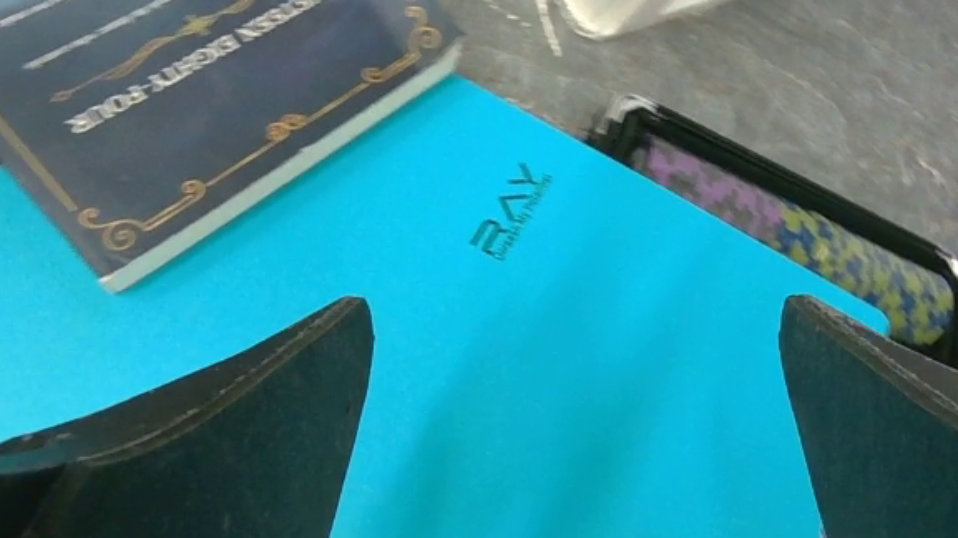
<question>How much more must the gripper move forward for its fingers to be level with the dark book near (153, 9)? In metres, please. Digits only.</question>
<answer>0.131</answer>
<question>The dark book near (153, 9): left or right of the hand?</question>
<answer>left</answer>
<question>How far off is the teal book near (578, 490) from the hand's fingertips? In metres, please. Digits only.</question>
<answer>0.116</answer>
